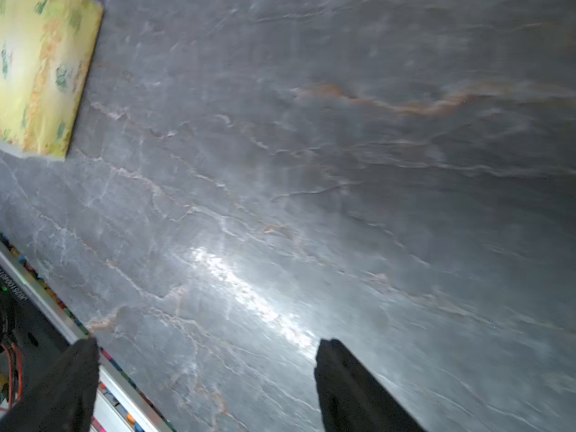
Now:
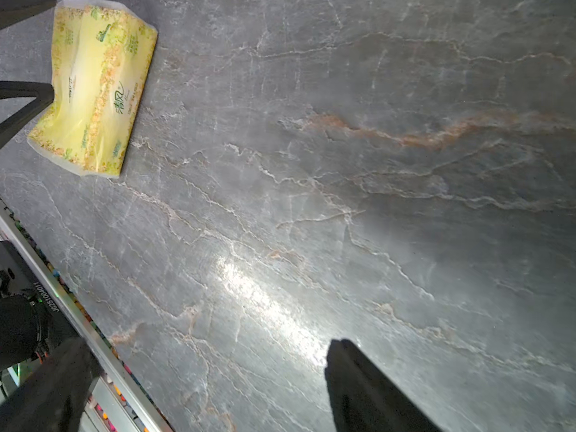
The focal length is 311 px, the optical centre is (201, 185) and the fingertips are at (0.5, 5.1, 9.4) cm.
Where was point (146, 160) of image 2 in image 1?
[125, 132]
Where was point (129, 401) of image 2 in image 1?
[109, 388]
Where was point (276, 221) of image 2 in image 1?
[270, 194]
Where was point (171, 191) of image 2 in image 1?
[155, 166]
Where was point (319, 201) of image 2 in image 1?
[315, 173]
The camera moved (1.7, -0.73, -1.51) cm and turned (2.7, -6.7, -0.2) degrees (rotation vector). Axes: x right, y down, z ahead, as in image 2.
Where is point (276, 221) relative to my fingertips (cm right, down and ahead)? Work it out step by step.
Match in image 1: (270, 194)
Lens distortion: small
Corrected for the turn = (270, 194) rotated by (-2.7, 6.7, 0.2) degrees = (310, 210)
Shift in x = 310 - 276 = 34 px
Pixels from centre = 310 - 201 = 109 px
Depth = (focal length × move right - pixels from centre × move ahead) / shift = (311 × 1.7 - 109 × (-1.51)) / 34 = (528.7 - (-164.59)) / 34 = 693.29 / 34 = 20.4 cm
Right of the camera ≈ 4.9 cm
Down from the camera ≈ 2.2 cm
From the fingertips = (right, down, depth) - fingertips = (4.9, 2.2, 20.4) - (0.5, 5.1, 9.4) = (4.4, -2.9, 11.0) cm
Is that point where the fingertips would close? no
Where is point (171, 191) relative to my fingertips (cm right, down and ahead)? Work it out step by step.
Match in image 1: (155, 166)
Lens distortion: small
Corrected for the turn = (155, 166) rotated by (-2.7, 6.7, 0.2) degrees = (192, 181)
Shift in x = 192 - 171 = 21 px
Pixels from centre = 192 - 201 = -9 px
Depth = (focal length × move right - pixels from centre × move ahead) / shift = (311 × 1.7 - (-9) × (-1.51)) / 21 = (528.7 - 13.59) / 21 = 515.11 / 21 = 24.5 cm
Right of the camera = (x - centre x) × depth / focal length = (171 - 201) × 24.5 / 311 = -2.4 cm
Down from the camera = (y - centre y) × depth / focal length = (191 - 185) × 24.5 / 311 = 0.5 cm
From the fingertips = (right, down, depth) - fingertips = (-2.4, 0.5, 24.5) - (0.5, 5.1, 9.4) = (-2.9, -4.6, 15.1) cm
Is that point where the fingertips would close? no
